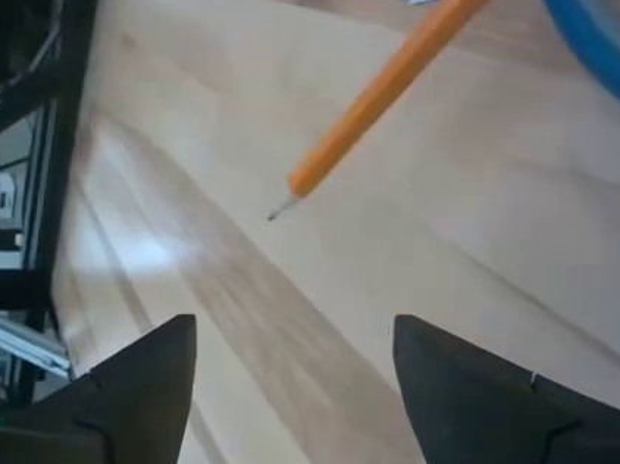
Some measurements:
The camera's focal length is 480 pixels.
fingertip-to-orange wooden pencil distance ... 0.074 meters
